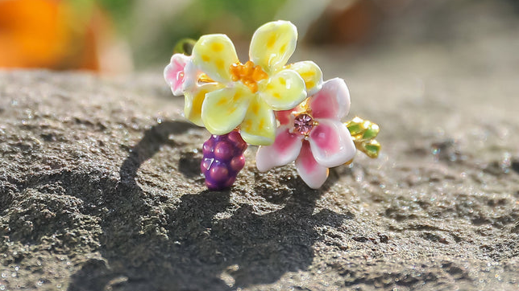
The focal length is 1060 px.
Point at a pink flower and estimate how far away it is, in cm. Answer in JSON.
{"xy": [313, 136], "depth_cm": 13.6}
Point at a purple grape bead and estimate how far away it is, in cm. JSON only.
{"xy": [222, 159], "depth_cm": 13.5}
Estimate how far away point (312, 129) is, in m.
0.14
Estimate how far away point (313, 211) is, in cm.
13.8
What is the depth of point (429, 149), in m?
0.16
